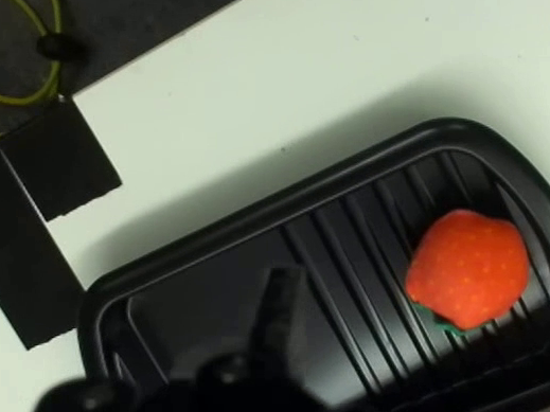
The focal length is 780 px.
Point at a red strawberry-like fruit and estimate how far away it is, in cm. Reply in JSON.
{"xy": [467, 274], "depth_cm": 34.2}
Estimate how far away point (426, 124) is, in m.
0.354
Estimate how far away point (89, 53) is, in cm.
119.9
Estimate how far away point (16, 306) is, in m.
0.426
